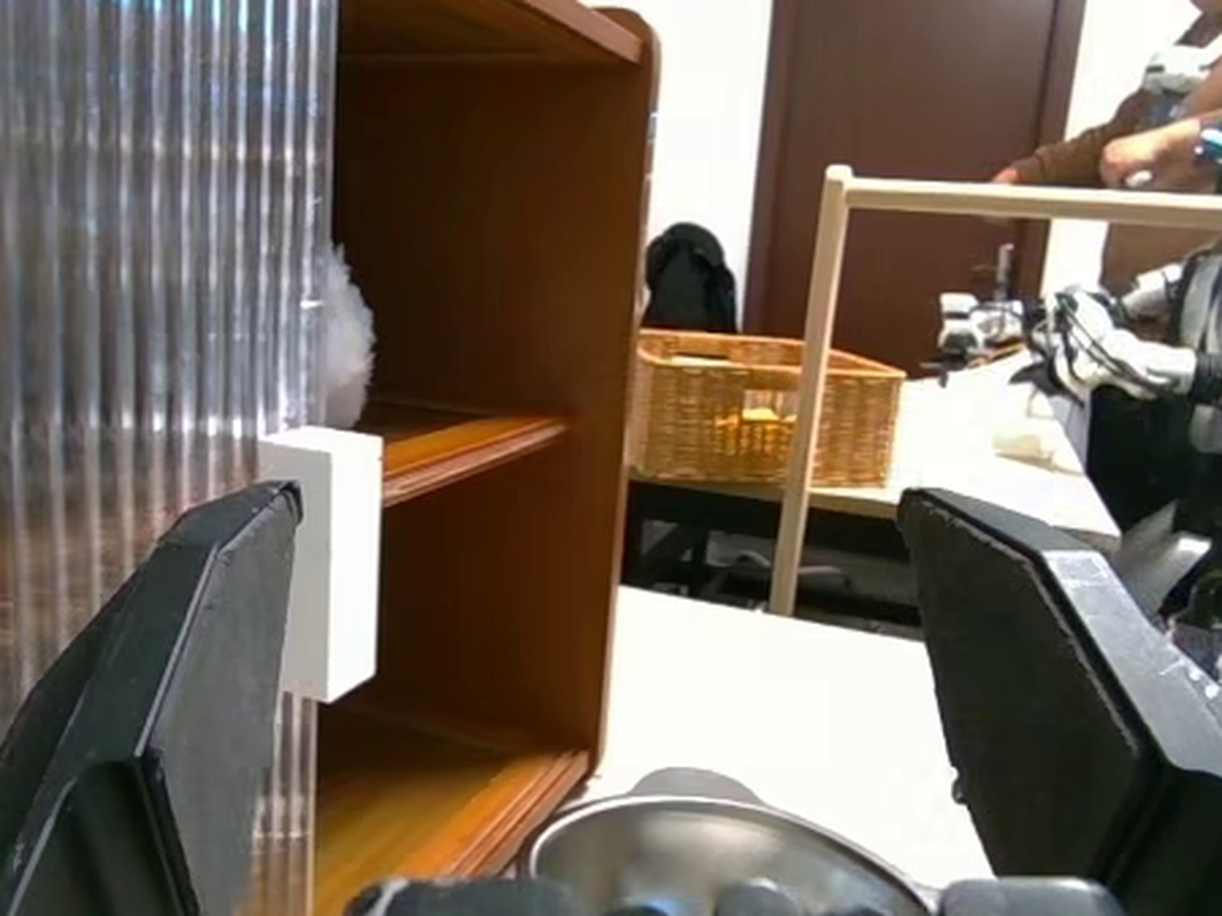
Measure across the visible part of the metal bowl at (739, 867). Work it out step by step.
Actual size ≈ 12.5 cm
Edge pixels: (524, 867), (887, 867)
Size in pixels = 887 − 524 = 363 px
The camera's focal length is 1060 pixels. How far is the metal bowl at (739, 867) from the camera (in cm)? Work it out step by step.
Distance = focal length × actual size / size in pixels = 1060 × 12.5 / 363 = 36.5 cm
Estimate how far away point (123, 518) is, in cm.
22.6
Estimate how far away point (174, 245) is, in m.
0.23
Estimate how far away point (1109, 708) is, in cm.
7.4
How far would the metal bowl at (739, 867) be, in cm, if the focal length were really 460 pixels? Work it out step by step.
Distance = focal length × actual size / size in pixels = 460 × 12.5 / 363 = 15.8 cm
